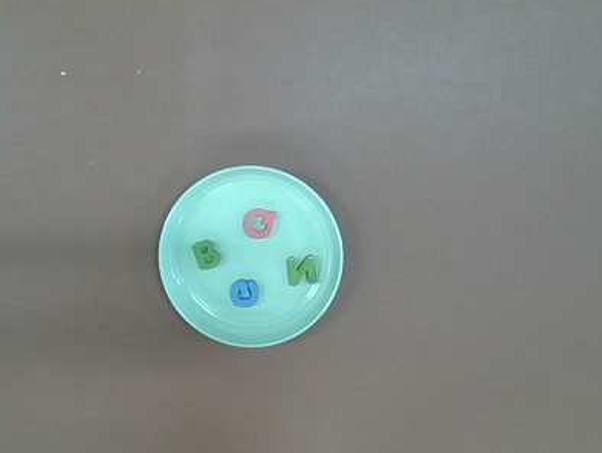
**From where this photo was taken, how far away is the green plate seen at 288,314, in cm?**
About 65.8 cm from the camera.

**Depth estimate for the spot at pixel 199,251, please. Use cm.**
64.8 cm or so.

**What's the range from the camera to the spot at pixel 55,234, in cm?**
It's roughly 64.8 cm from the lens.

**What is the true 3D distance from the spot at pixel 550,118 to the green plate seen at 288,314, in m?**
Roughly 0.348 m in a straight line.

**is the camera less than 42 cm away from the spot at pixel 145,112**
No.

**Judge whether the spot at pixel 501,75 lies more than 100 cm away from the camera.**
No.

